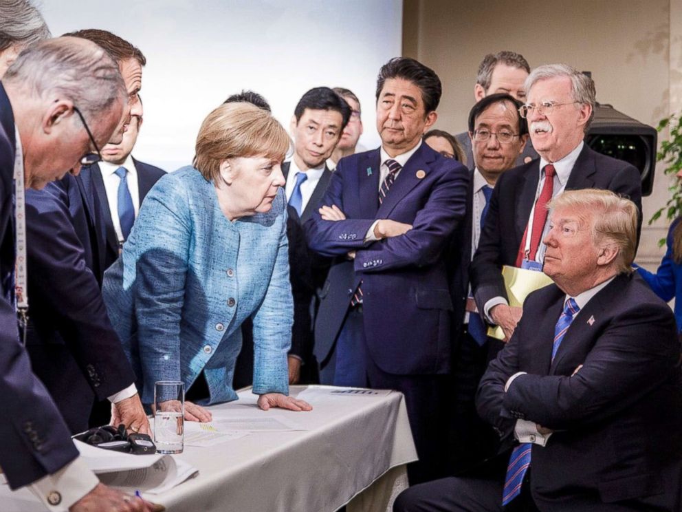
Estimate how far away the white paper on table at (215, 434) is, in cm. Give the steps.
Edge pixels: (184, 439), (246, 432)
True size ≈ 14.0 cm
Apparent size = √((246 - 184)² + (439 - 432)²) = 62 px
Focal length ≈ 910 px
Distance = focal length · true size / apparent size = 910 · 14.0 / 62 = 205.5 cm
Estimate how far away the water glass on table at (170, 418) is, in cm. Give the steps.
Edge pixels: (169, 381), (167, 454)
True size ≈ 14.9 cm
Apparent size = √((169 - 167)² + (454 - 381)²) = 73 px
Distance = focal length · true size / apparent size = 910 · 14.9 / 73 = 185.7 cm
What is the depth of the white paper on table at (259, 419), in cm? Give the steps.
Edge pixels: (212, 425), (305, 425)
True size ≈ 22.7 cm
Apparent size = 305 - 212 = 93 px
Distance = focal length · true size / apparent size = 910 · 22.7 / 93 = 222.1 cm
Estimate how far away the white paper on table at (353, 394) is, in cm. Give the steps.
Edge pixels: (296, 394), (398, 393)
True size ≈ 30.8 cm
Apparent size = √((398 - 296)² + (394 - 393)²) = 102 px
Distance = focal length · true size / apparent size = 910 · 30.8 / 102 = 274.8 cm
